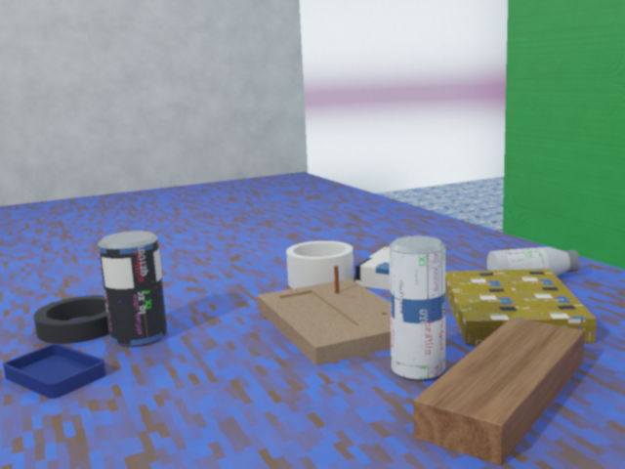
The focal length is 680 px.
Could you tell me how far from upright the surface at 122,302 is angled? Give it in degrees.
0

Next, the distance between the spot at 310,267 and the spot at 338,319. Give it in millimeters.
157

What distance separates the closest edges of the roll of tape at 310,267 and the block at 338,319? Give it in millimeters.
20

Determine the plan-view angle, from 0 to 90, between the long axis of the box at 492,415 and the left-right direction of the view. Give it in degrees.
53

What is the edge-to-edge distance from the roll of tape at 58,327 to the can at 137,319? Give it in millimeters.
8

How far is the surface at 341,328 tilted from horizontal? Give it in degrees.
7

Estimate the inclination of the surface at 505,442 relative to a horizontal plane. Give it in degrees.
90

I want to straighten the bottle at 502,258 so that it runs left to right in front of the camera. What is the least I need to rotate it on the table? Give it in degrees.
6

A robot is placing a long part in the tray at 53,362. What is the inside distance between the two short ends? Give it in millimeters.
87

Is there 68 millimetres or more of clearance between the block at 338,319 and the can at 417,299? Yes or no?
No

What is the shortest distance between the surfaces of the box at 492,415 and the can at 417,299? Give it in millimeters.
30

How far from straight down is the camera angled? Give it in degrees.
76

